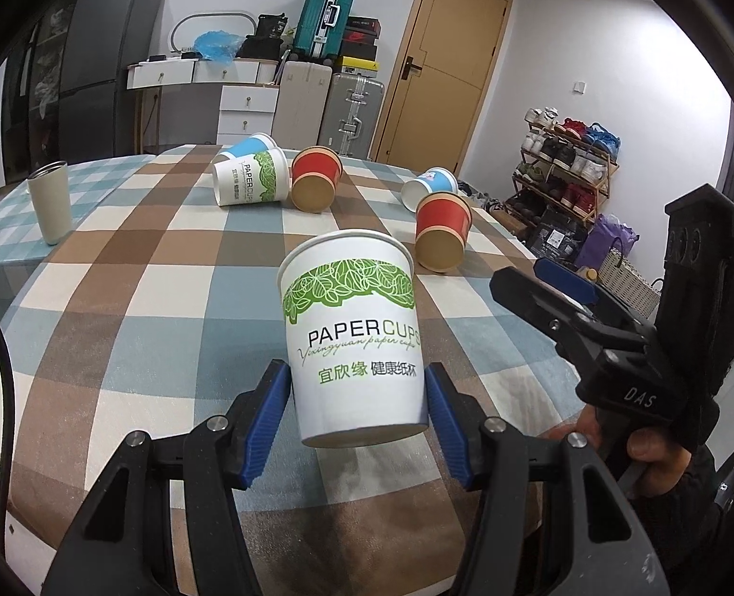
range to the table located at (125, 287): 20.5 cm
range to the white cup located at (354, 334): 11.5 cm
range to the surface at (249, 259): 28.4 cm
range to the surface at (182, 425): 14.0 cm
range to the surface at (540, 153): 199.7 cm
